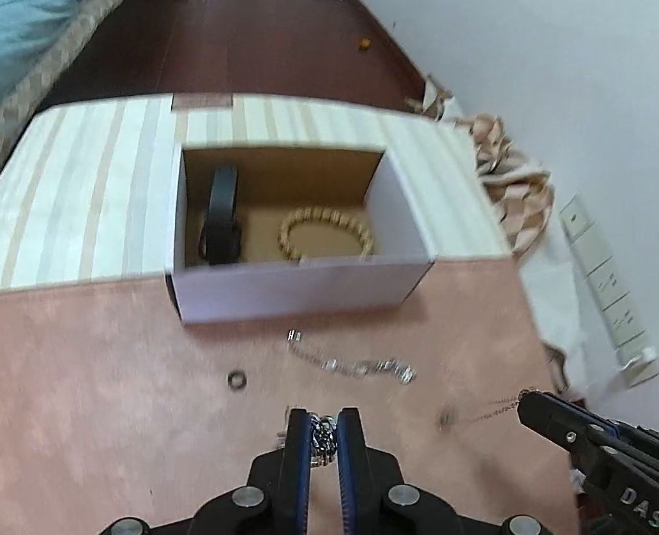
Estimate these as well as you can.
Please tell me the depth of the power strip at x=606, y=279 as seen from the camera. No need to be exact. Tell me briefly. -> It's roughly 702 mm from the lens.
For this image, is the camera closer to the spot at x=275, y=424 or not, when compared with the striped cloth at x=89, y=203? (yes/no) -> Yes.
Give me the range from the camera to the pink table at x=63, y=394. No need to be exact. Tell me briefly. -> Roughly 221 mm.
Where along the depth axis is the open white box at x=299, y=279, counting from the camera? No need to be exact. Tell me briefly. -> Close to 254 mm.
